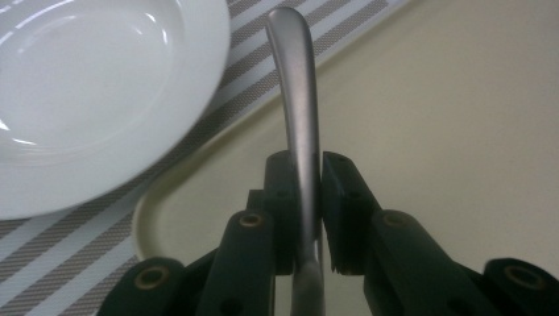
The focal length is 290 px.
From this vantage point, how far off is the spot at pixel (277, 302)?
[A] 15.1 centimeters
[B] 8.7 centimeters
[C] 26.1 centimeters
[A] 15.1 centimeters

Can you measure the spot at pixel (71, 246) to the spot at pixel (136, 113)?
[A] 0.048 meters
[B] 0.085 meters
[B] 0.085 meters

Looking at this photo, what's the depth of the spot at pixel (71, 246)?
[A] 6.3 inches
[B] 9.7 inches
[A] 6.3 inches

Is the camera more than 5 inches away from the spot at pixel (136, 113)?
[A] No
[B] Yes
[B] Yes

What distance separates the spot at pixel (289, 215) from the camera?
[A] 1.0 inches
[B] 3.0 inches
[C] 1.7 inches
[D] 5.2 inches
[B] 3.0 inches

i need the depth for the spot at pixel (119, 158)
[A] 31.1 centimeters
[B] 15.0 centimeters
[B] 15.0 centimeters

